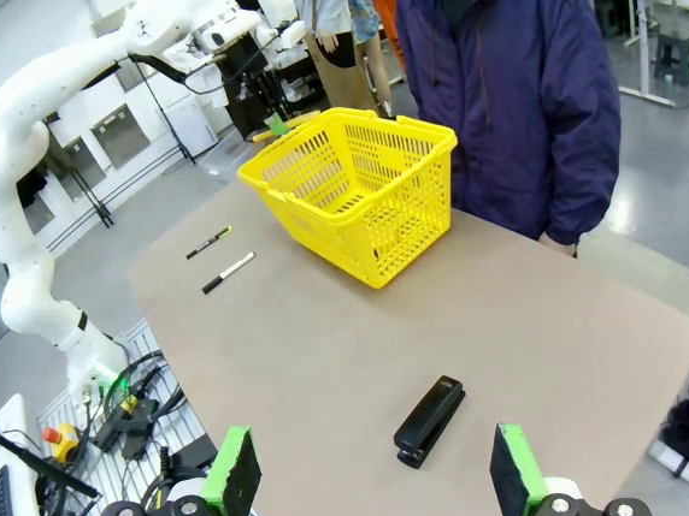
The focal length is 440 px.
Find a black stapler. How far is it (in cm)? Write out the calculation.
Pixel: (429, 420)
Endpoints: (401, 460), (453, 379)
Apparent span = sqrt((453 - 401)^2 + (460 - 379)^2) = 96 px
Actual span ≈ 11.9 cm
Depth = focal length * actual span / apparent span = 440 * 11.9 / 96 = 54.5 cm
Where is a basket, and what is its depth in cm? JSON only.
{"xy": [357, 183], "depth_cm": 93.0}
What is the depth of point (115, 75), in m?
3.209
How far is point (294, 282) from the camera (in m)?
0.812
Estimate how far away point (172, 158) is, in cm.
398.8
